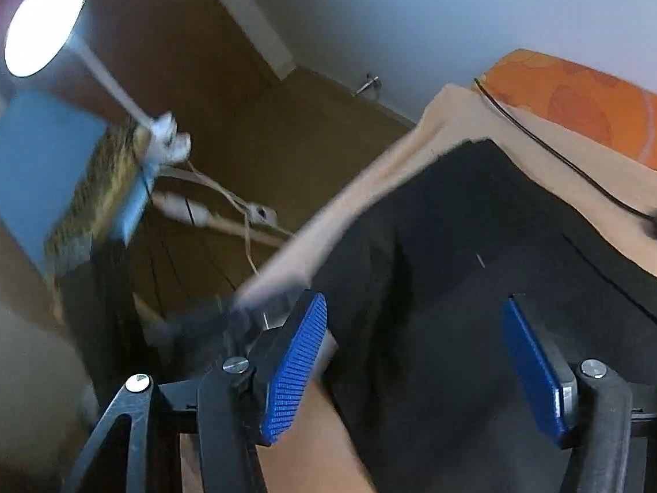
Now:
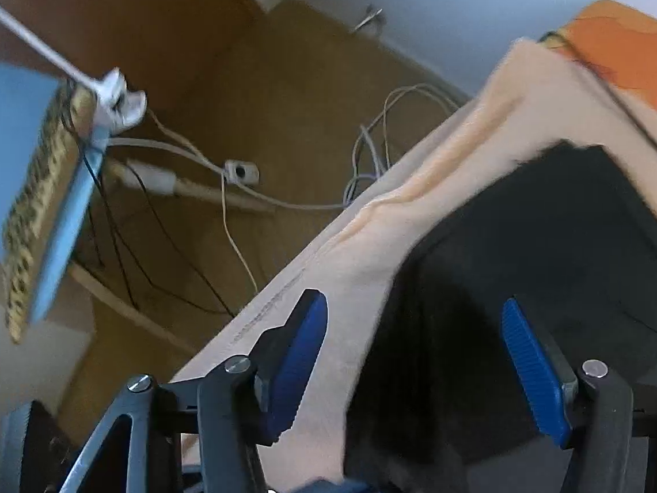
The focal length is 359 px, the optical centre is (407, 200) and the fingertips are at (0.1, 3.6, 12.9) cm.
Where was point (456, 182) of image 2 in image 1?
[400, 175]
